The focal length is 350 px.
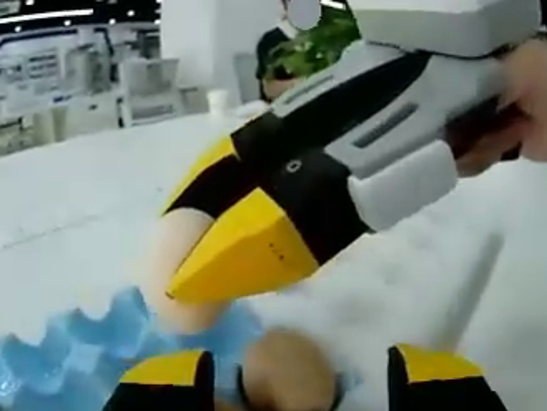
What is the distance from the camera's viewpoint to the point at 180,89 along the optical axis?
2.913 metres

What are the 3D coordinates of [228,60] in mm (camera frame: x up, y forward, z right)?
(1348, 3104, -433)

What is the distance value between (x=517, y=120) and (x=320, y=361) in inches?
5.32

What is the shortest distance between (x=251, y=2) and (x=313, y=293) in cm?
355.3

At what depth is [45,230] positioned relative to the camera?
0.351 m

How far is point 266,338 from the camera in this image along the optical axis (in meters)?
0.147

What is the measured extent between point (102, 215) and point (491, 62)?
0.415 meters

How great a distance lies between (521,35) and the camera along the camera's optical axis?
9.5cm

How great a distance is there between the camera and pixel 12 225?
360 mm

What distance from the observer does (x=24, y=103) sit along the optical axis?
7.830 feet

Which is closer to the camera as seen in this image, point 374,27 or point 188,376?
point 188,376

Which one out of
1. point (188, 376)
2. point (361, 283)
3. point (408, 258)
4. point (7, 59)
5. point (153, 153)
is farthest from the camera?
point (7, 59)

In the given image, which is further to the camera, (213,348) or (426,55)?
(213,348)

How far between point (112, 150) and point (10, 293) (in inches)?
20.27

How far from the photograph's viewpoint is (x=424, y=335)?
17.2 cm

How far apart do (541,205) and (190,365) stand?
488mm

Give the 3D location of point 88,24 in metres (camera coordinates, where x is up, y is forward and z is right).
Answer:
(3.237, 5.210, -3.436)

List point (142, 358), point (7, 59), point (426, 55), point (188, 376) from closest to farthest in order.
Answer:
point (188, 376) < point (426, 55) < point (142, 358) < point (7, 59)

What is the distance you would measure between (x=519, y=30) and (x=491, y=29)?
0.75 inches

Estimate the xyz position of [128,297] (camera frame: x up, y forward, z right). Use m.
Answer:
(-0.057, 0.202, -0.090)

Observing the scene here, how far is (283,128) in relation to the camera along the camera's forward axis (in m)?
0.143

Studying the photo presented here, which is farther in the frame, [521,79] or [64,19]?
[64,19]

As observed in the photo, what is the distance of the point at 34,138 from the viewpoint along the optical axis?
4317mm
